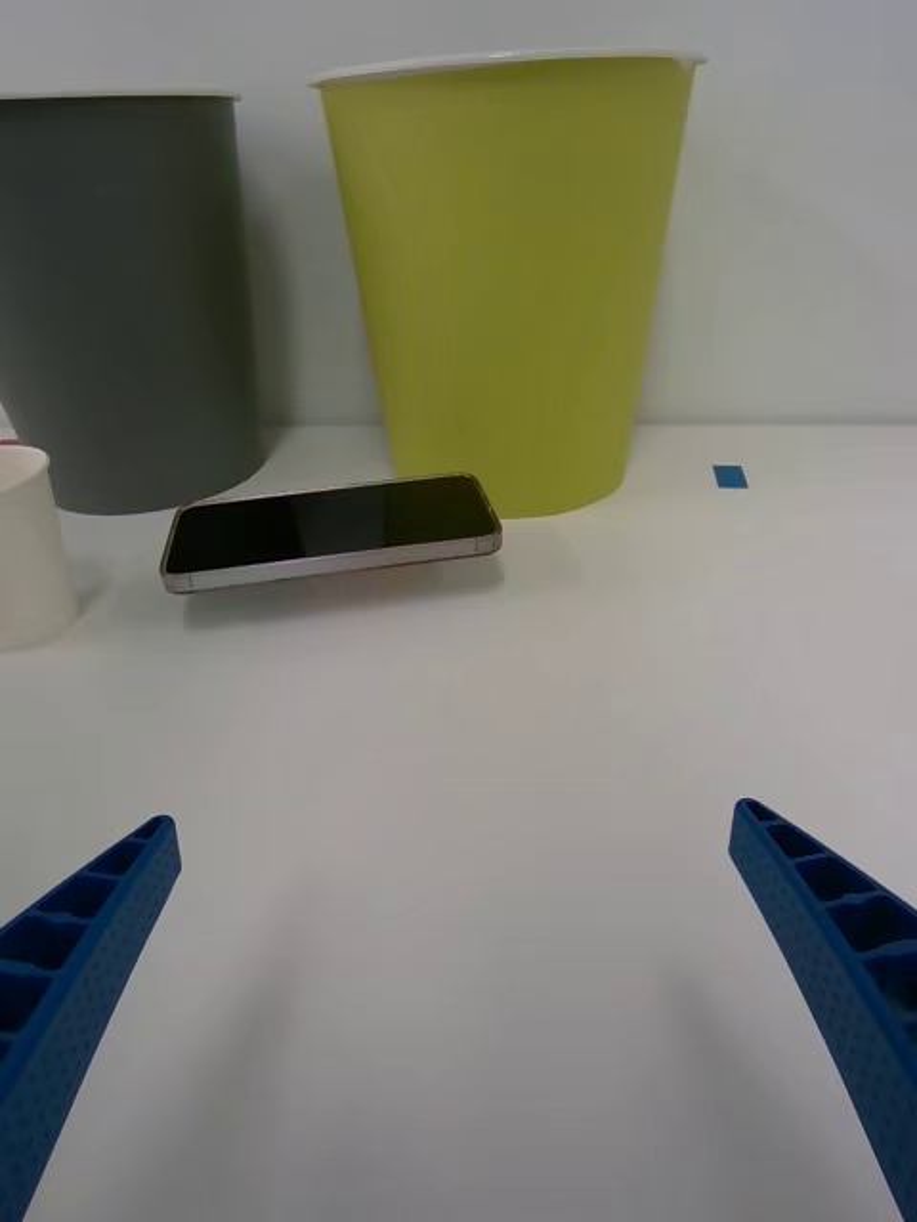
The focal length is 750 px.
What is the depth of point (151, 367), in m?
0.445
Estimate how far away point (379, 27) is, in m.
0.473
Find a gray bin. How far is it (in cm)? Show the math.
Position in the image: (125, 312)
Edge pixels: (104, 95), (138, 510)
Size in pixels = sqrt((138 - 104)^2 + (510 - 95)^2) = 416 px
Actual size: about 22.8 cm
Depth = focal length * actual size / size in pixels = 750 * 22.8 / 416 = 41.1 cm
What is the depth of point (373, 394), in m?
0.607
